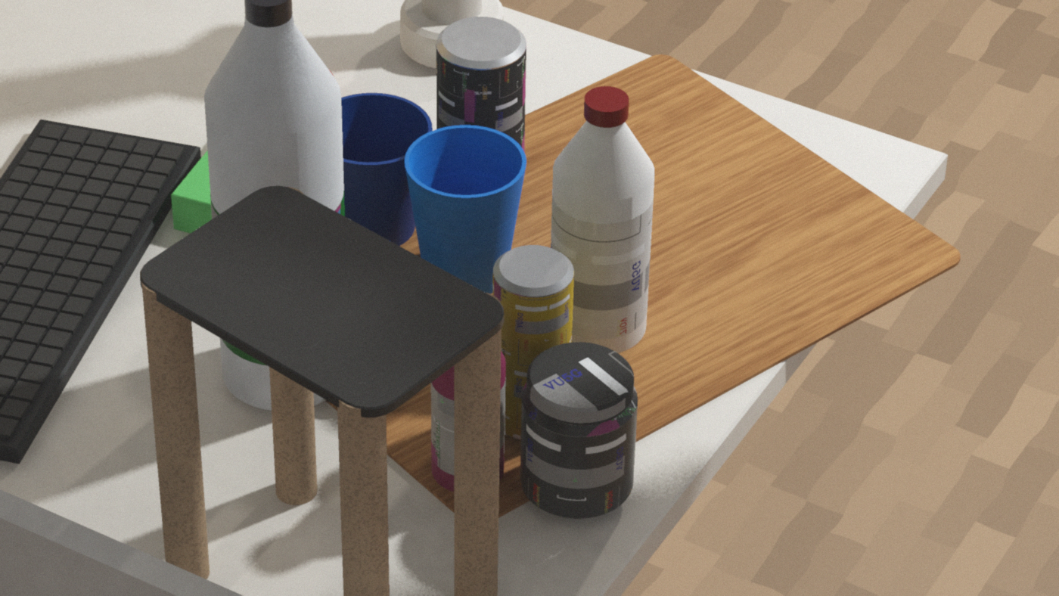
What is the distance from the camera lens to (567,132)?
2.254 metres

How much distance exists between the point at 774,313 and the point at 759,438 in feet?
3.321

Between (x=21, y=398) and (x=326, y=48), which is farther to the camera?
(x=326, y=48)

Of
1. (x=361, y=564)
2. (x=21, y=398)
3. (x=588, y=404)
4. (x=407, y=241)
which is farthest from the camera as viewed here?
(x=407, y=241)

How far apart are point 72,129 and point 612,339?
471mm

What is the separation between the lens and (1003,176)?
345.5cm

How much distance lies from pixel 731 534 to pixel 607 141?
3.565 ft

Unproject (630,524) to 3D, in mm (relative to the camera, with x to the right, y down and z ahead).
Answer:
(66, 149, 1921)

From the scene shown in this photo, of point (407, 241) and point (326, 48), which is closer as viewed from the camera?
point (407, 241)

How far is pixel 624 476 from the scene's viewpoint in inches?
75.14

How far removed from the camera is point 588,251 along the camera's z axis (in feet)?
6.534

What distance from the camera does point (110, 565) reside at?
68.09 inches

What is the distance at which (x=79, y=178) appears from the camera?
2.175 m

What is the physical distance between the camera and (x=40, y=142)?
2209mm

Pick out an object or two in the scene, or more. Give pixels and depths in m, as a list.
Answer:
- jar (578, 430): 1.867 m
- cup (465, 198): 2.021 m

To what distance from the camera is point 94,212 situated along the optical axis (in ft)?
7.047

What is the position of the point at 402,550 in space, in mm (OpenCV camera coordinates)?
(-83, 164, 1899)

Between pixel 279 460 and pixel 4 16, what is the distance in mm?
627
